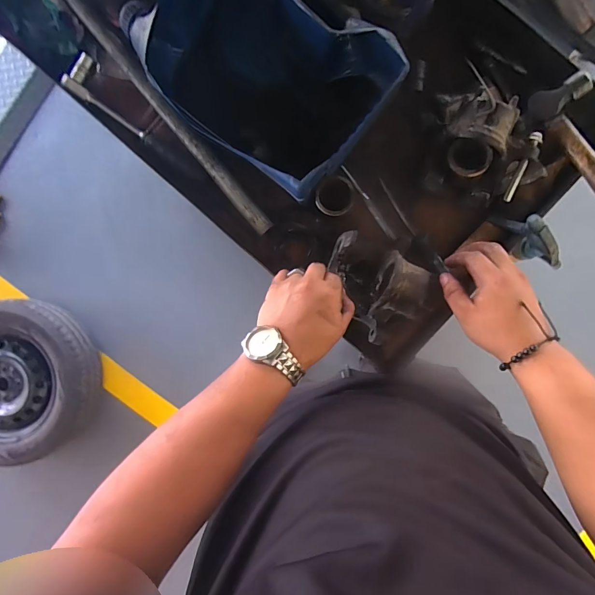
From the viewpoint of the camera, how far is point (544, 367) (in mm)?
351

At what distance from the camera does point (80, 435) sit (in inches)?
50.62

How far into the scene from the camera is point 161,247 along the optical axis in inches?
55.28

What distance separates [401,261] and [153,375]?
1.309 m

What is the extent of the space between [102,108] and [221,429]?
460 millimetres

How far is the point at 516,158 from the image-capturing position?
0.466 m

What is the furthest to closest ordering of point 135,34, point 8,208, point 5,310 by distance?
point 8,208, point 5,310, point 135,34

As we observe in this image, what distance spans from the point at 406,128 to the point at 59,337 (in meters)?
1.215

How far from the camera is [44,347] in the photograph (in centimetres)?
117.7

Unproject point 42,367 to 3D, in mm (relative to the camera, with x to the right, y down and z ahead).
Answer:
(-838, 229, 1210)

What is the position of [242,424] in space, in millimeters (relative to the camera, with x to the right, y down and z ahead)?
(-50, 115, 332)

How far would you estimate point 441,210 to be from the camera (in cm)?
51.4

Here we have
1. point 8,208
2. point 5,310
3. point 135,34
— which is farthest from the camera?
point 8,208

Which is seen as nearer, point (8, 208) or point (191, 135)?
point (191, 135)

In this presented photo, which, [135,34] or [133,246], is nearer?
[135,34]

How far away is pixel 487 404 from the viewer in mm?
507

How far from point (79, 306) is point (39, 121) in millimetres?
674

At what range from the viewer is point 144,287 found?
4.645 ft

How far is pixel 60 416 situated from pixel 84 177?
0.834 meters

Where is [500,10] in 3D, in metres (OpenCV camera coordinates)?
(0.259, -0.367, 0.470)

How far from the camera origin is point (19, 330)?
1146 mm

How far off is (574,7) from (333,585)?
1.610 metres

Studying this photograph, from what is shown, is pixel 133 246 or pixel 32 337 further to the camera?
pixel 133 246
